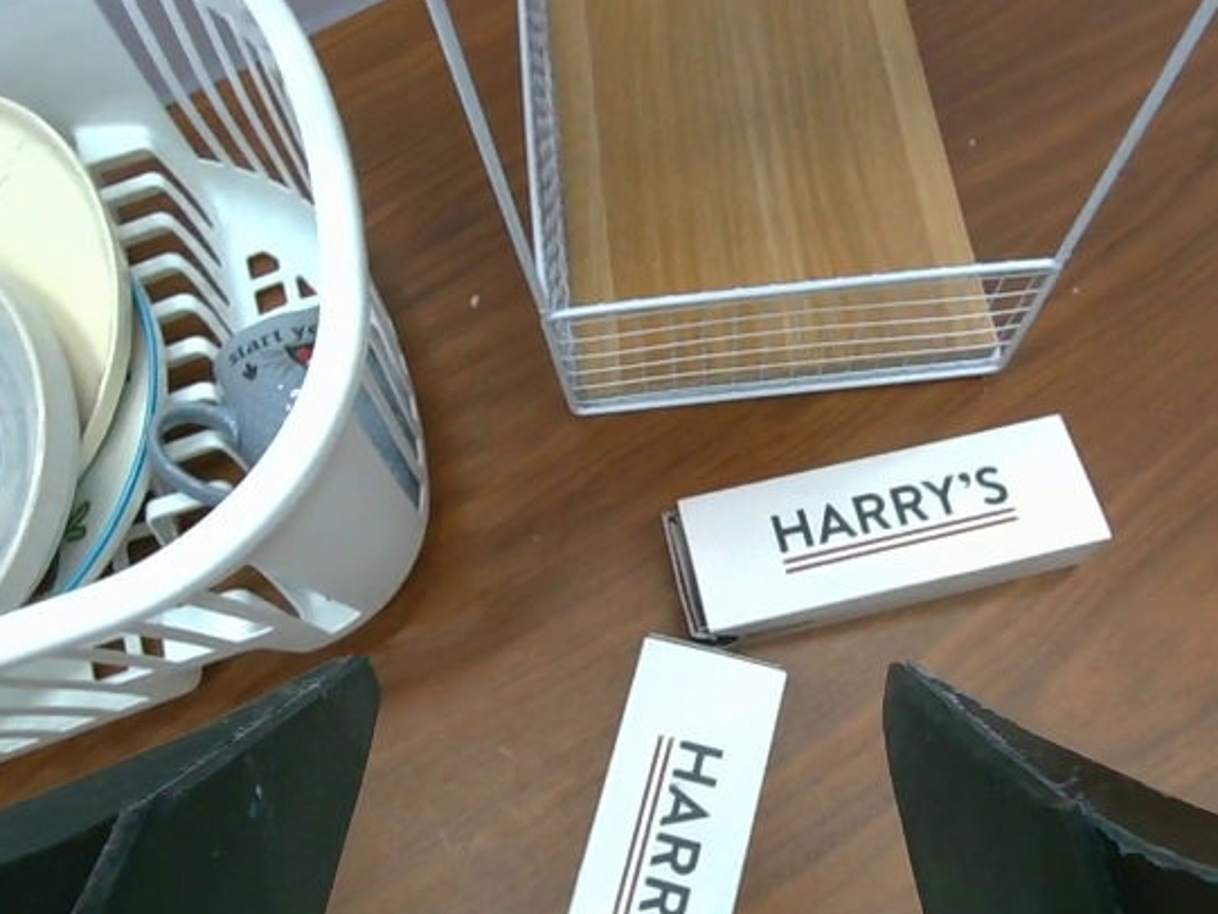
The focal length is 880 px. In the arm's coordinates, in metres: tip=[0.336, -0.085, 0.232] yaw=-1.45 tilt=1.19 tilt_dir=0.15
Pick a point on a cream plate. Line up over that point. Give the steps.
Cream plate: pixel (21, 208)
Spot straight below the gripper: (680, 776)
Offset right in the image ~ -0.268 m
Offset up in the image ~ 0.224 m
Image right, in the arm's axes = (cos(yaw), sin(yaw)) = (cos(-1.45), sin(-1.45)) = (0.121, -0.993)
Image up, in the arm's axes = (-sin(yaw), cos(yaw)) = (0.993, 0.121)
Move = offset right * image right + offset up * image up = -0.268 * (0.121, -0.993) + 0.224 * (0.993, 0.121) = (0.190, 0.293) m
Goal = tip + move = (0.336, -0.085) + (0.190, 0.293) = (0.526, 0.208) m
Distance to move = sqrt(0.190**2 + 0.293**2) = 0.349 m
Already lined up (within 0.02 m)? 0.349 >= 0.02, so no
